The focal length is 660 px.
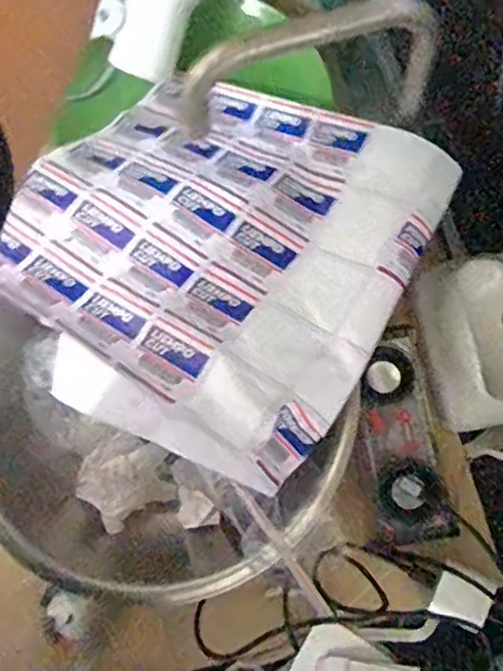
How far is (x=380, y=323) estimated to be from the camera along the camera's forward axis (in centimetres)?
46.3

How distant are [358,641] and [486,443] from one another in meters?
0.201

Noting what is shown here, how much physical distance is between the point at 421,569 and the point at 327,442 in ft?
0.424

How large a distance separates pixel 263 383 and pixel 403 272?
12.8cm

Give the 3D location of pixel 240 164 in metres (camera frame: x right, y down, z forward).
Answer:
(-0.009, -0.140, 0.541)

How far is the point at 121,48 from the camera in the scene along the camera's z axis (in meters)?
0.579

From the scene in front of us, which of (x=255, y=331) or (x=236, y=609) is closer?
(x=255, y=331)

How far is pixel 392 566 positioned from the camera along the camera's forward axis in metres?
0.508

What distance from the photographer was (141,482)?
20.97 inches

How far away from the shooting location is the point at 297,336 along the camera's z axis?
0.466 metres

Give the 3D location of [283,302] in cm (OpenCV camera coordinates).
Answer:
(2.4, -2.4, 48.2)

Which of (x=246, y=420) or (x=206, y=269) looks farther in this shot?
(x=206, y=269)

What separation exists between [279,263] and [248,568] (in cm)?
22.3

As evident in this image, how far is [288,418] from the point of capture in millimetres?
434

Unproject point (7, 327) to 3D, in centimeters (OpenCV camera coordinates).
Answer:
(-19.9, -0.6, 53.9)

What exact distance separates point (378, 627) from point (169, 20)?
531 millimetres

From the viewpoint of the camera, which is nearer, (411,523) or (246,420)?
(246,420)

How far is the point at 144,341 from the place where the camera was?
46.7 cm

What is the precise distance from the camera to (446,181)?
0.489 meters

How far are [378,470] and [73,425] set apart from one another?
24.8 cm

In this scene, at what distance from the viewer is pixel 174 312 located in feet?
1.566
